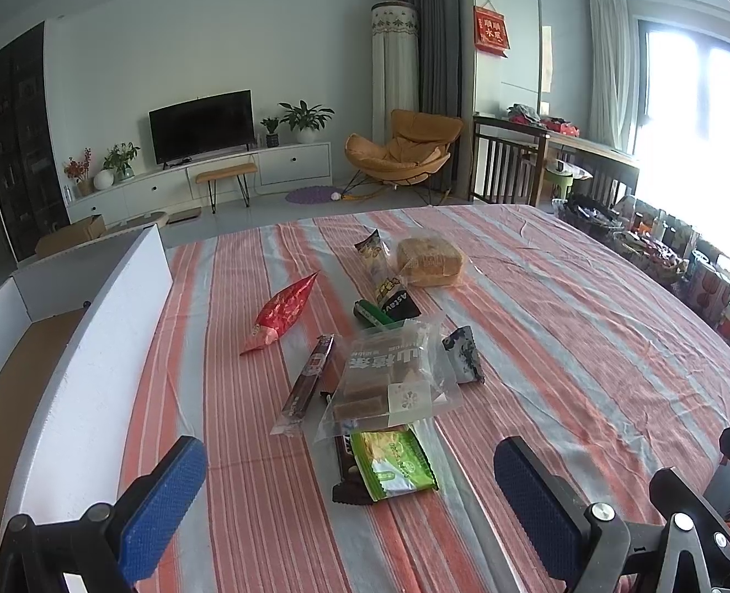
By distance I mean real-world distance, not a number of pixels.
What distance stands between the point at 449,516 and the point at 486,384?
131 mm

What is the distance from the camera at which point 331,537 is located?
6.57 inches

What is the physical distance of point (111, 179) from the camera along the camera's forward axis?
2.070 metres

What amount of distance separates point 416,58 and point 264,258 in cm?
258.2

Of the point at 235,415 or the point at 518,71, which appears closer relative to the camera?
the point at 235,415

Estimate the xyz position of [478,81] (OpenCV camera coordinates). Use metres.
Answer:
(0.814, -1.562, 1.986)

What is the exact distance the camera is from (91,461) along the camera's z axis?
0.485ft

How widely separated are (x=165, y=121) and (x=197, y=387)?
2.739 metres

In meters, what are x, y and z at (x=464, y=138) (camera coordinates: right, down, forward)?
(0.732, -1.182, 2.241)

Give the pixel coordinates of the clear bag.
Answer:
[390, 382]

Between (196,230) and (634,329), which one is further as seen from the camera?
(196,230)

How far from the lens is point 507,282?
1.433 feet

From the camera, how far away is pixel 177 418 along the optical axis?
24.2cm

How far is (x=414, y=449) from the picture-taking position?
210mm

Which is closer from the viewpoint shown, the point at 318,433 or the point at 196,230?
the point at 318,433

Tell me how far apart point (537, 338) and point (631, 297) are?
26.4 centimetres

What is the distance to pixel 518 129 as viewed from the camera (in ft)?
5.839

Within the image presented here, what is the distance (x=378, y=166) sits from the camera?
75.60 inches
